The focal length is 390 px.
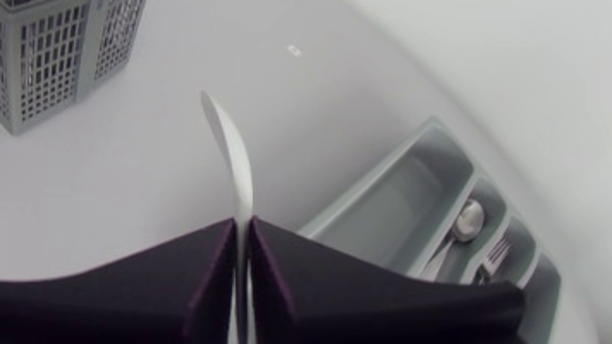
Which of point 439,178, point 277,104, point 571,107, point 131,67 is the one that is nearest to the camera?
point 131,67

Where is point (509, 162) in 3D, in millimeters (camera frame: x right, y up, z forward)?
(382, 7, 661)

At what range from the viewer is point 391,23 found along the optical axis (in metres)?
0.695

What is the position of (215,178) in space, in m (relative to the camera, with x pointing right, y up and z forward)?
(-0.075, -0.006, 0.321)

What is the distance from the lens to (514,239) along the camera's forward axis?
0.436 meters

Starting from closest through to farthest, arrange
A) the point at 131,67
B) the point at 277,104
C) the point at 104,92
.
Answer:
the point at 104,92
the point at 131,67
the point at 277,104

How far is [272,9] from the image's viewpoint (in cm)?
54.9

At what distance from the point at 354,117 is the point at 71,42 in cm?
33.8

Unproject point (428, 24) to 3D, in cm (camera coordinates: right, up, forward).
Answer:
(23.3, 26.0, 65.8)

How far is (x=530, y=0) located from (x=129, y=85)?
62.2 centimetres

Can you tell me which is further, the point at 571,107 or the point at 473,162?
the point at 571,107

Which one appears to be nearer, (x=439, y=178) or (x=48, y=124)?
(x=48, y=124)

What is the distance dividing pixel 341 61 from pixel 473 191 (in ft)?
0.858

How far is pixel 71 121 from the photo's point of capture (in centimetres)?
27.7

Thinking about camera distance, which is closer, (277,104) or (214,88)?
(214,88)

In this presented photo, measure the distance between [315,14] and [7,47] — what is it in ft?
1.670

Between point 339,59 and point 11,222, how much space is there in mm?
468

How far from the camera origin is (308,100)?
17.82 inches

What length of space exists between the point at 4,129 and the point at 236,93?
23.3 centimetres

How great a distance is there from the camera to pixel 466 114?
2.220 feet

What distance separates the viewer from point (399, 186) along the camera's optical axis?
17.24 inches

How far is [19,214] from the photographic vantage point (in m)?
0.215

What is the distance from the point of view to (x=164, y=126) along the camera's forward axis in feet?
1.069
